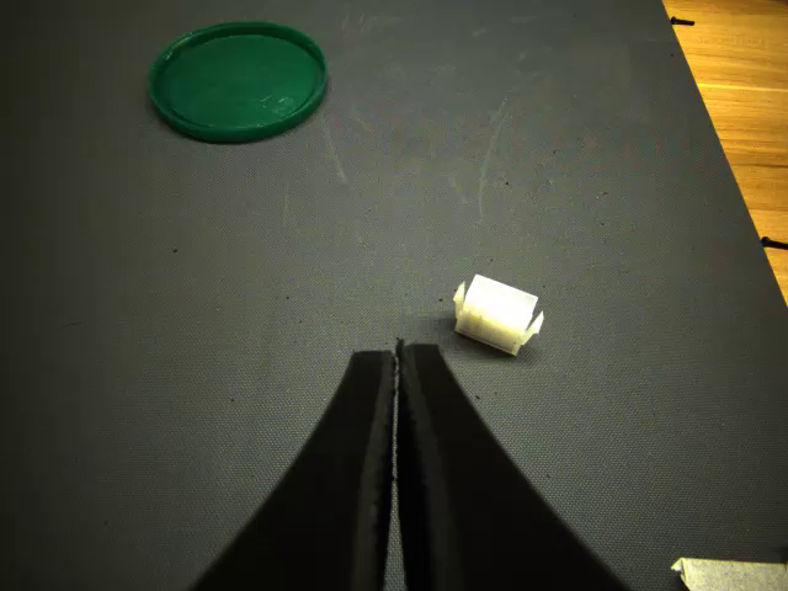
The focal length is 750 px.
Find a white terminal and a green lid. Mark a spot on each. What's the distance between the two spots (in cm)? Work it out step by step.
White terminal: at (498, 314), depth ≈ 23.5 cm
Green lid: at (238, 81), depth ≈ 32.7 cm
Gap in the image plane ≈ 14.1 cm
Depth gap = 32.7 - 23.5 = 9.2 cm
Distance = √(gap in the image plane² + depth gap²) = √(14.1² + 9.2²) = 16.8 cm
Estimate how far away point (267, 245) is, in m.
0.278
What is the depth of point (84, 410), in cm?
24.0
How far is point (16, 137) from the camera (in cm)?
30.7
